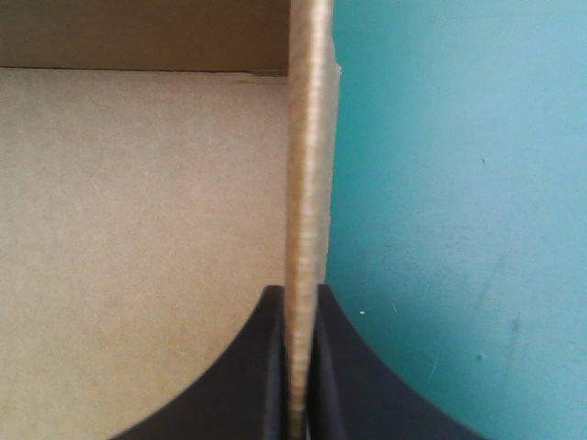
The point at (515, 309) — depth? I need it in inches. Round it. 14in
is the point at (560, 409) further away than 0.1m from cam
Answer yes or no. Yes
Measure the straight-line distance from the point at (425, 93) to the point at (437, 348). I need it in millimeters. 249mm
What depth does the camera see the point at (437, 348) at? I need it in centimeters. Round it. 38cm
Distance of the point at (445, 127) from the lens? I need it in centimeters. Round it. 44cm
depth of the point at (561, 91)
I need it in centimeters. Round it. 41cm
